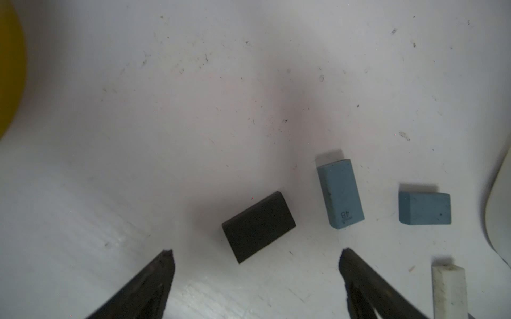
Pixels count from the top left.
Along the image's vertical axis, the black rectangular eraser at pixel 251,230 is displaced from the blue eraser at pixel 336,174 in this direction: down.
Since the blue eraser at pixel 336,174 won't move, the black rectangular eraser at pixel 251,230 must go to the right in the image to meet it.
